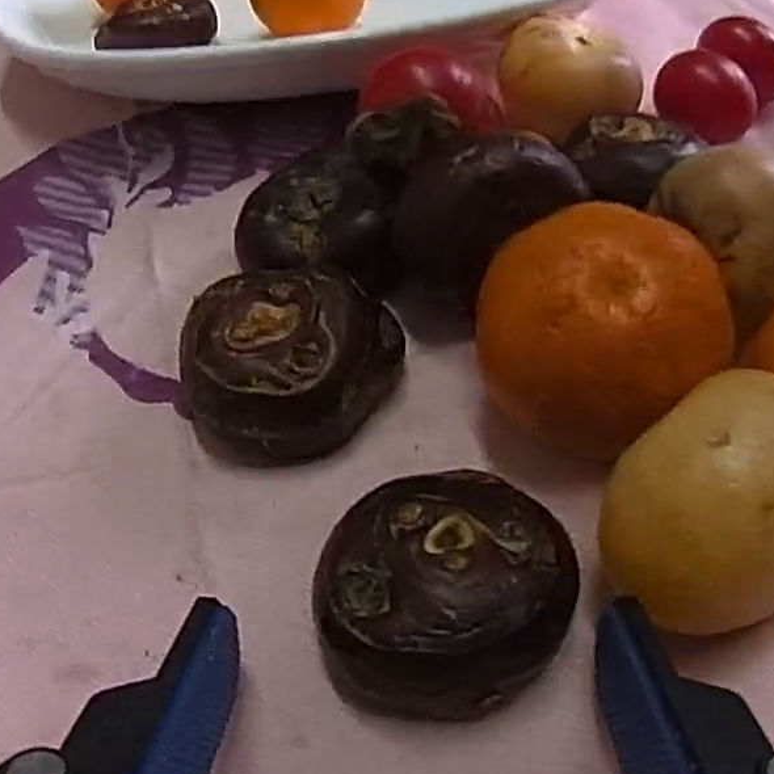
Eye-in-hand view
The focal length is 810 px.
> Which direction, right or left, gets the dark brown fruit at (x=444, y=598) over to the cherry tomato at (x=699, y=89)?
right
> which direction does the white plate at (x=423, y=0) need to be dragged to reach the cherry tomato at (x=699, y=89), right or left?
right
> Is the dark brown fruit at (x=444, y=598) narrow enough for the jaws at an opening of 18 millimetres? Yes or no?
no
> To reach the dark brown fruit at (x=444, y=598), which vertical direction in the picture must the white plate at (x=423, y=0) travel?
down
